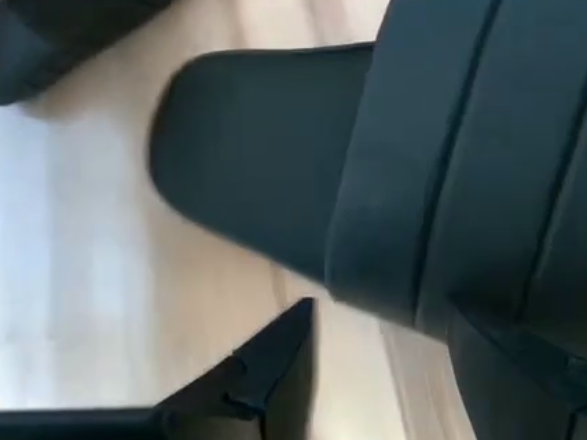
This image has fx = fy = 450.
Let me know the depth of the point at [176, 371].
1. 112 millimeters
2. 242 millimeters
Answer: 2.
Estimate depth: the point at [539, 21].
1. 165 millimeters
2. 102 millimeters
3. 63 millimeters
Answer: 2.
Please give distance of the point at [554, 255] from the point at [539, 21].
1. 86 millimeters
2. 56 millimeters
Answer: 2.
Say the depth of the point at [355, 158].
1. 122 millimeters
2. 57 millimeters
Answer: 1.
